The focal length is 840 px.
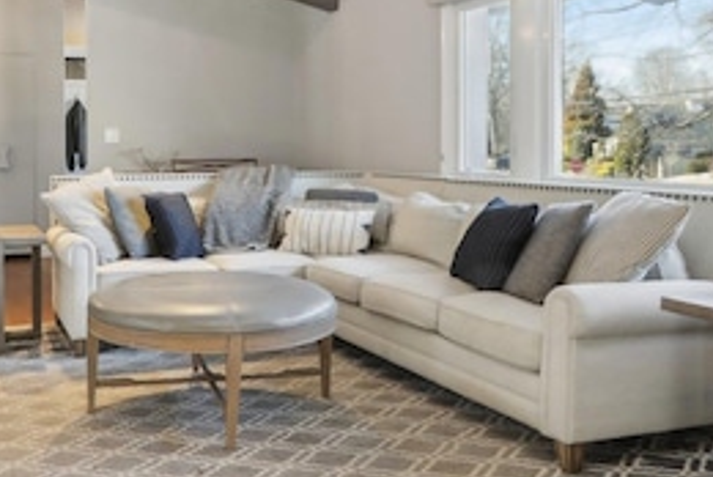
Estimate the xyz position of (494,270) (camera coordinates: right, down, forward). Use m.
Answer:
(0.54, 0.12, 3.65)

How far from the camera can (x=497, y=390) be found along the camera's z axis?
10.7 feet

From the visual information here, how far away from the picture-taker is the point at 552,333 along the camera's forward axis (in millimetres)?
2971

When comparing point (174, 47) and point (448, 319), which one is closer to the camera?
point (448, 319)

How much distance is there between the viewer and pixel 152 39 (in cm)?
636

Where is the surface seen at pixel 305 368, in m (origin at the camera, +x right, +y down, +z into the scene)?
(-0.26, 0.60, 4.04)

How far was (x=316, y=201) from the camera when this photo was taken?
5.00 m

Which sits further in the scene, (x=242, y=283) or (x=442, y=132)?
(x=442, y=132)

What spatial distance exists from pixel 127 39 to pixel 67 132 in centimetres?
220

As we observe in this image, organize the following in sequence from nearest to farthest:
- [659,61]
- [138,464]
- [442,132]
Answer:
[138,464]
[659,61]
[442,132]

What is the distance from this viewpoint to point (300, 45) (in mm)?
6849

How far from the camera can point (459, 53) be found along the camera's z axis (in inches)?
203

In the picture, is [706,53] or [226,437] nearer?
[226,437]

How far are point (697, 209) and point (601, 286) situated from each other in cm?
69

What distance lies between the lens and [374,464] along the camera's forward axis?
117 inches

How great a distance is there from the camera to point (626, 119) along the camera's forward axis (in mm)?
4241

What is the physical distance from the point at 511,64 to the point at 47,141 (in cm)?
470

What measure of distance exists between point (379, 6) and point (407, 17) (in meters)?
0.38

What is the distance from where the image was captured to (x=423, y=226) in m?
4.46

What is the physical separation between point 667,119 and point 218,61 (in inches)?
145

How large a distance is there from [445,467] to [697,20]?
2.26 metres

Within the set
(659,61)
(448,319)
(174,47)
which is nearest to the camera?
(448,319)

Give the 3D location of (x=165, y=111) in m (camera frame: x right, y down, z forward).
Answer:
(-1.51, -1.01, 6.48)
